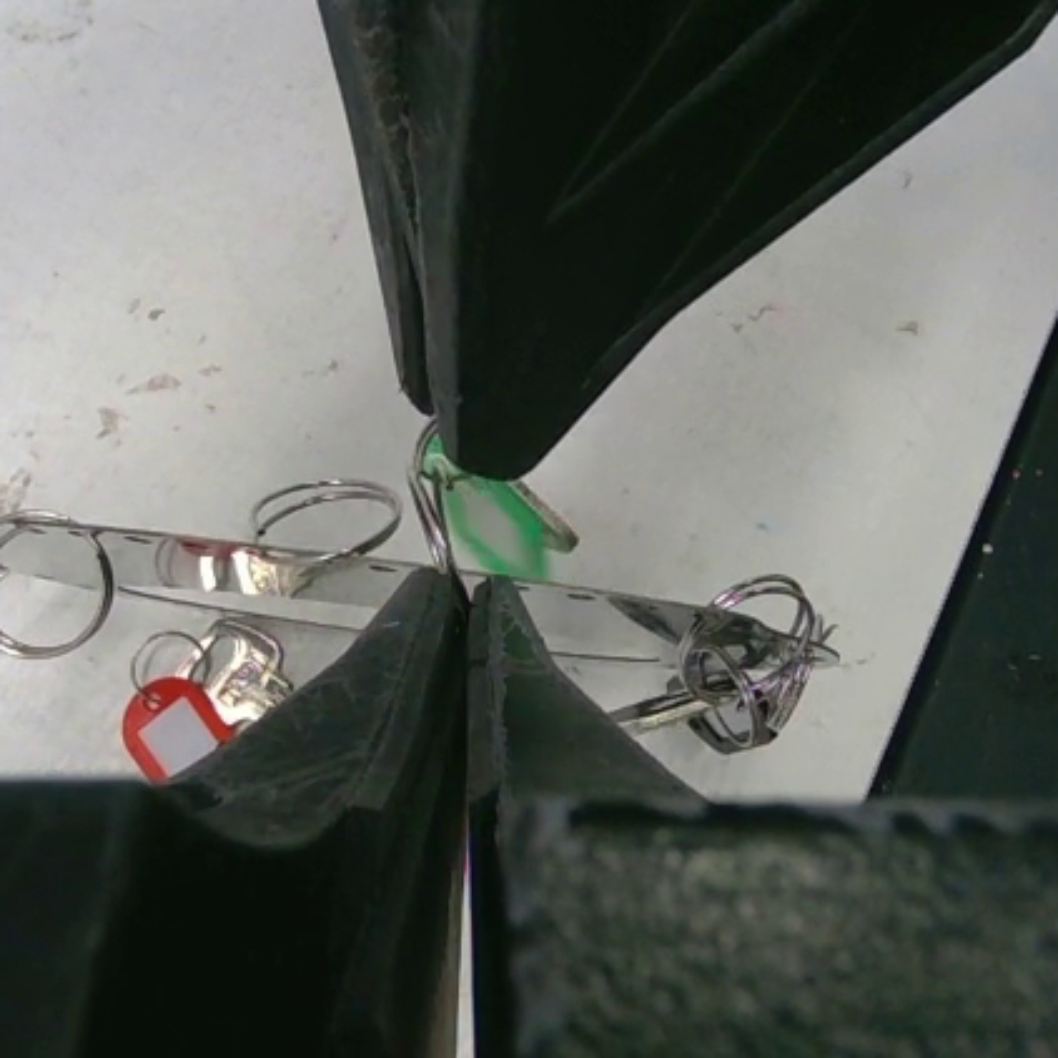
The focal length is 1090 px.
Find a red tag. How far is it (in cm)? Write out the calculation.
Position in the image: (174, 720)
Edges: (129, 754), (207, 698)
Size in pixels = sqrt((207 - 129)**2 + (754 - 698)**2) = 96 px
True size ~ 2.2 cm
Depth = focal length * true size / size in pixels = 1090 * 2.2 / 96 = 25.0 cm
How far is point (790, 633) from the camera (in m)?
0.277
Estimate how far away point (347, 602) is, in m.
0.267
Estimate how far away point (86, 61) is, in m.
0.317
